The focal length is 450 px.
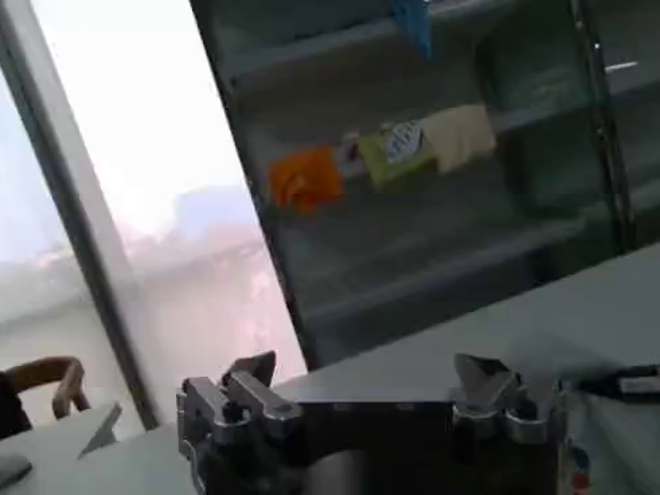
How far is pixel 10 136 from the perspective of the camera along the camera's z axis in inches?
64.63

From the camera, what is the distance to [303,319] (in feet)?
3.99

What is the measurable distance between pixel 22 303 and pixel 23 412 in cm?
41.9

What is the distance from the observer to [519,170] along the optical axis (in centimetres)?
158.3

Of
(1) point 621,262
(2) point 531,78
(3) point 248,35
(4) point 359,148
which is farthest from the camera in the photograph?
(3) point 248,35

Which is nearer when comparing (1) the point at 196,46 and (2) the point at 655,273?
(2) the point at 655,273

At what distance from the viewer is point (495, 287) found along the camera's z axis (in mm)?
1678

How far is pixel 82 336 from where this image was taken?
5.738ft

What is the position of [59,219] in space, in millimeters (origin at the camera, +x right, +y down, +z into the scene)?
(-1019, -104, 1686)

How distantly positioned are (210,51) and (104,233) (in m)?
0.78

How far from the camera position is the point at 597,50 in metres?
1.15

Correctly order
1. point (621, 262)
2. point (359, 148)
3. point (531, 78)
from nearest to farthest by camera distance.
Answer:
1. point (621, 262)
2. point (359, 148)
3. point (531, 78)

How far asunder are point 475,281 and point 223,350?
1025mm

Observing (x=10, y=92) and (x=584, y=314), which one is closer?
(x=584, y=314)

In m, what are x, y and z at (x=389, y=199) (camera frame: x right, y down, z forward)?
(0.214, -0.171, 1.598)

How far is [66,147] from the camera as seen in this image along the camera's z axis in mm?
1657

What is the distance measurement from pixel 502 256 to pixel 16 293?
5.751 ft

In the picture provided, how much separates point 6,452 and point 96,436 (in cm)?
18.7

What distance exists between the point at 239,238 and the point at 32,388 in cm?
90.6

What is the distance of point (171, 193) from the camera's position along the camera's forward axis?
67.19 inches

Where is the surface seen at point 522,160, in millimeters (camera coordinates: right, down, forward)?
(681, -307, 1555)

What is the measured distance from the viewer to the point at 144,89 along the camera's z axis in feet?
5.43

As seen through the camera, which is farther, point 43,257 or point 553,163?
point 43,257
